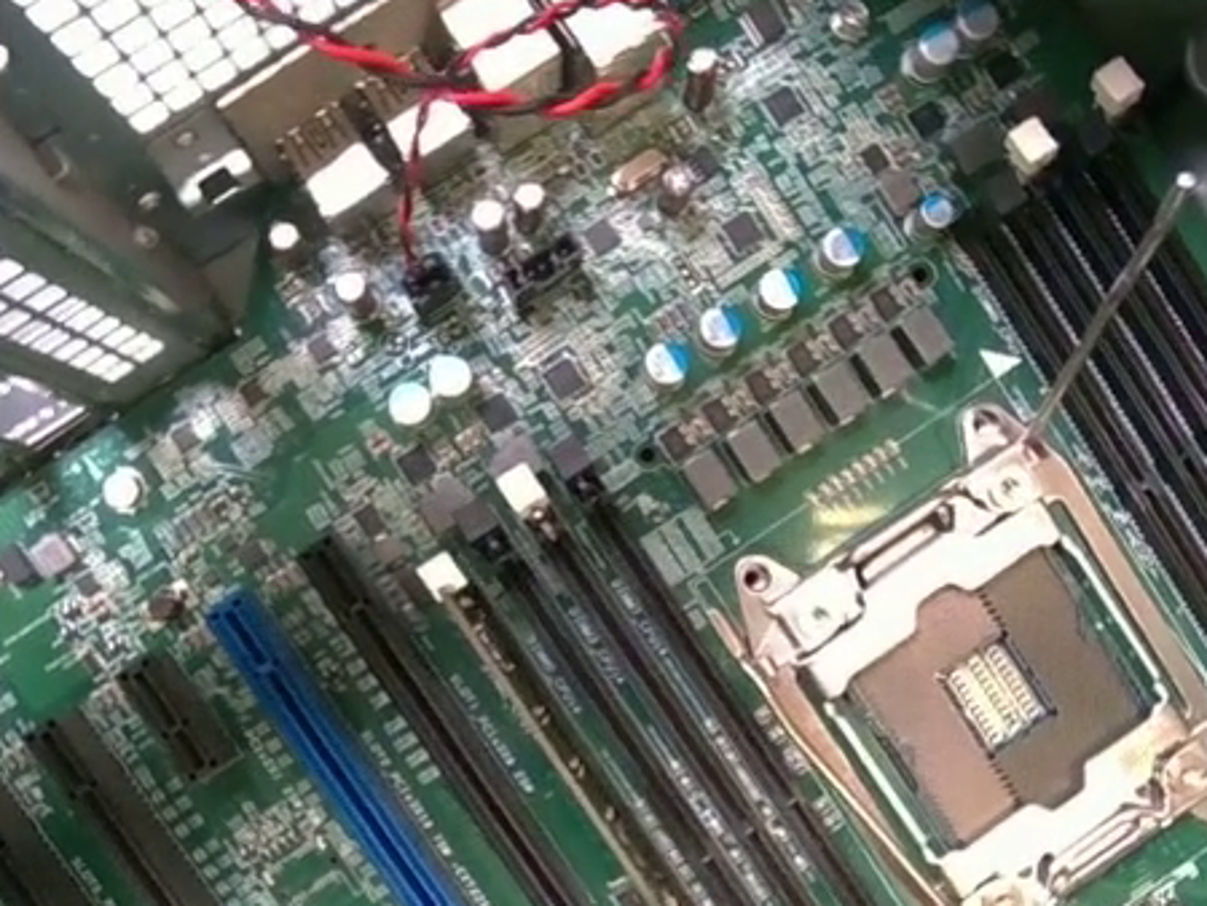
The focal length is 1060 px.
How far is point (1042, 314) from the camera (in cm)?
21.0
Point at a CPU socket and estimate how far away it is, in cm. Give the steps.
Location: (980, 671)
Endpoints: (883, 527), (1108, 864)
Span in pixels = √((1108 - 883)² + (864 - 527)²) = 405 px
Physical span ≈ 8.4 cm
Depth = focal length · physical span / span in pixels = 1060 · 8.4 / 405 = 22.0 cm
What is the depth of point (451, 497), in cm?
20.4
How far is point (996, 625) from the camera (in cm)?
21.5
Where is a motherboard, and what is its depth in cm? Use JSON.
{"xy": [615, 593], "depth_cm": 21.2}
